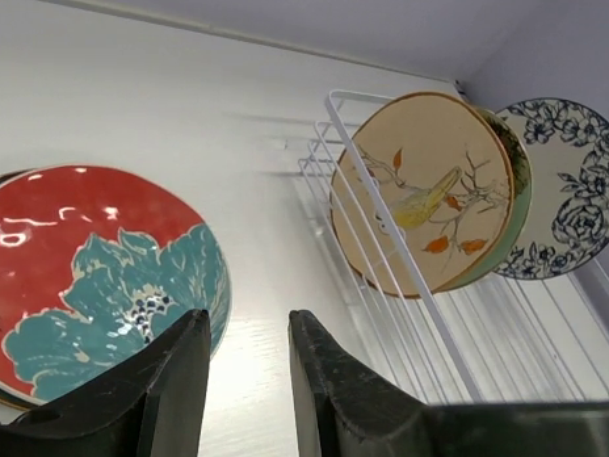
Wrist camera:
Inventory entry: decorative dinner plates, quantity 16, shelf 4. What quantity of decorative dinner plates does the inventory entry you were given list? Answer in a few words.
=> 16 plates
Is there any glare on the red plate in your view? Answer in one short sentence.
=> Yes, bright reflections show on its upper left part.
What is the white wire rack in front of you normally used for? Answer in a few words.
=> Holding and drying dishes
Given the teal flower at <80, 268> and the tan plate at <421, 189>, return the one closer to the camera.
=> The teal flower
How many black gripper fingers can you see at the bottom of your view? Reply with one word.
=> Two
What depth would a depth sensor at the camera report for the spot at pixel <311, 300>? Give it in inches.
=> About 20 inches
